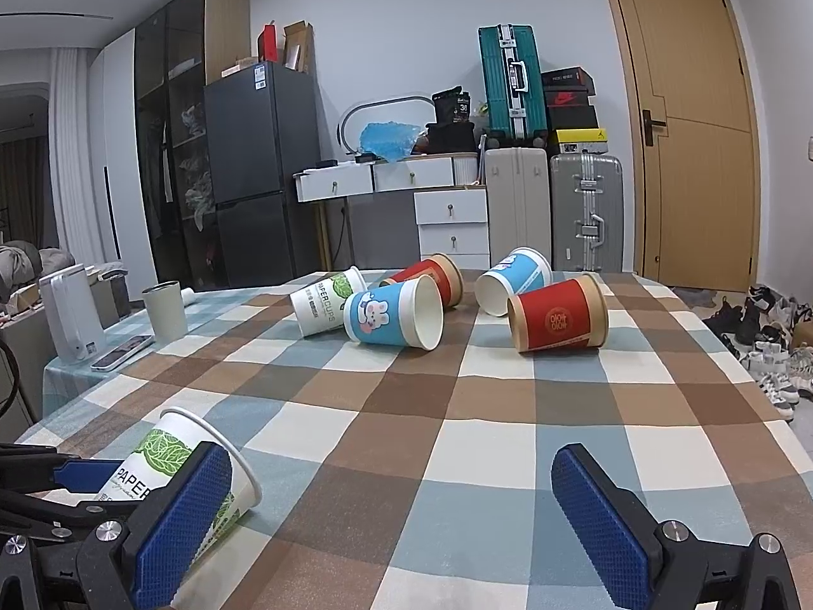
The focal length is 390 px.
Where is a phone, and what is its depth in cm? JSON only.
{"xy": [110, 361], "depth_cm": 68.4}
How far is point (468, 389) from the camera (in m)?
0.310
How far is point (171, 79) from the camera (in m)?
1.901
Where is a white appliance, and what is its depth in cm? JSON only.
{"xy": [75, 326], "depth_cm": 69.5}
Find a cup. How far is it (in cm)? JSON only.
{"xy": [403, 312], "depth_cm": 36.1}
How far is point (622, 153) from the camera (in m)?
1.779
